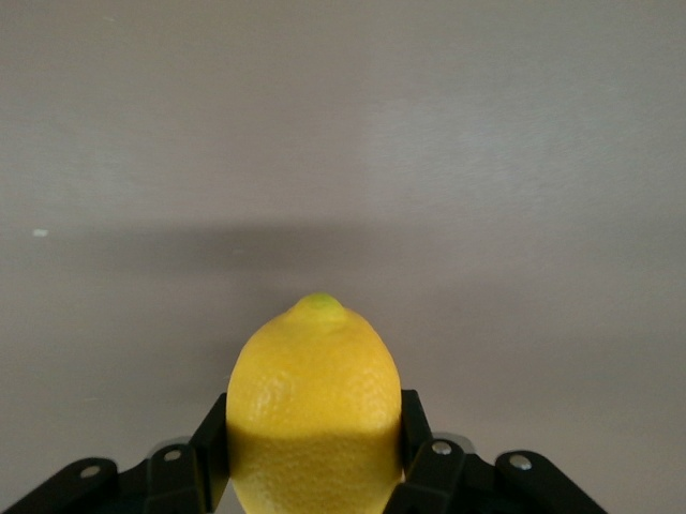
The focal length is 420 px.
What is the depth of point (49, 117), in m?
0.248
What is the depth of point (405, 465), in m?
0.131
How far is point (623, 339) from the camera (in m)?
0.243
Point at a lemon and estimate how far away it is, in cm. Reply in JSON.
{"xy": [313, 396], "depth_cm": 11.7}
